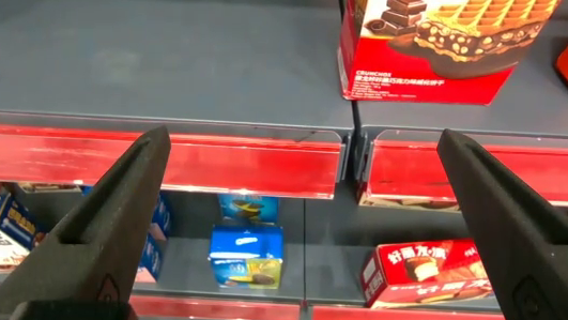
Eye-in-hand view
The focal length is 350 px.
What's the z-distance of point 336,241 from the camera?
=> 60.2cm.
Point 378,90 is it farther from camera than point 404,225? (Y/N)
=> N.
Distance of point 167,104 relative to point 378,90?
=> 13.8cm.
